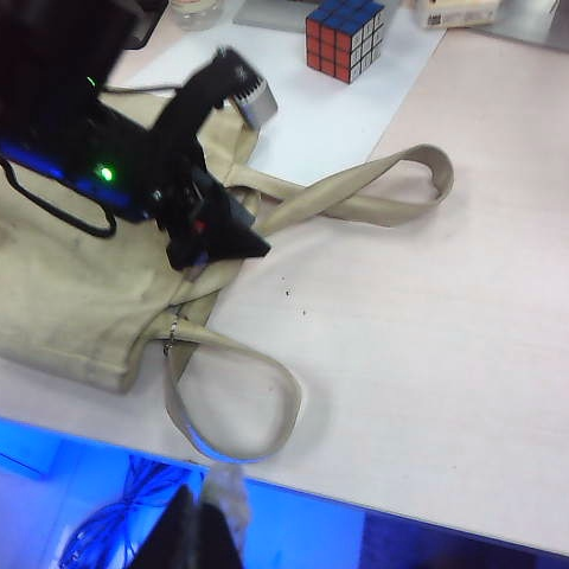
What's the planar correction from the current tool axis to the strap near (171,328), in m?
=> 0.06 meters to the left and 0.17 meters down.
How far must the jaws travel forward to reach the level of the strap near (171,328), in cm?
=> 28 centimeters.
